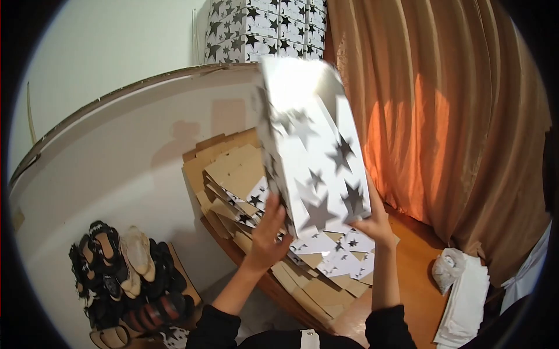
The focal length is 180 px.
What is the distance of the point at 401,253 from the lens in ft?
2.04

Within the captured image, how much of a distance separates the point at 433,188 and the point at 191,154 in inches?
44.22

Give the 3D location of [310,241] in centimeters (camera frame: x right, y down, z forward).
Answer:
(9.5, 25.1, 61.2)

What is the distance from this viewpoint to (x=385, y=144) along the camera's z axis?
760mm

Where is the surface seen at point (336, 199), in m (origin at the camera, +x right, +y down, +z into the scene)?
(0.078, 0.040, 0.254)

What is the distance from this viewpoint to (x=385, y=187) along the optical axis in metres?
0.89

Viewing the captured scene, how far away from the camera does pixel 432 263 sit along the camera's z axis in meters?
0.53

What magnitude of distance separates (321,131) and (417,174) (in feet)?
2.36

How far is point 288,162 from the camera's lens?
0.769 feet

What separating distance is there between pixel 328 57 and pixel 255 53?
415mm

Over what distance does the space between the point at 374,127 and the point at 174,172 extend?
965 millimetres

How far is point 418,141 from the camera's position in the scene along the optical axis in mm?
619

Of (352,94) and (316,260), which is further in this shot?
(352,94)

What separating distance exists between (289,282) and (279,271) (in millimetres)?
59

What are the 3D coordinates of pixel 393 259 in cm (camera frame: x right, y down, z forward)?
(20.7, 16.6, 26.4)

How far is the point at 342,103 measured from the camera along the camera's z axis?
279 millimetres

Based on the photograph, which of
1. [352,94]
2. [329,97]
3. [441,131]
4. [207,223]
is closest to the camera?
[329,97]

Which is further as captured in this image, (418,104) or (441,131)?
(418,104)

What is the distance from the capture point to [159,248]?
0.67 meters

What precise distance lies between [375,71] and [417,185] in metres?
0.57

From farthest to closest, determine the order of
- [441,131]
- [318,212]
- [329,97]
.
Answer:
[441,131] → [329,97] → [318,212]

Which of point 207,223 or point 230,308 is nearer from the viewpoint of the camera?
point 230,308

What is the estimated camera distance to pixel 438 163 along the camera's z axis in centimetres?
54.8
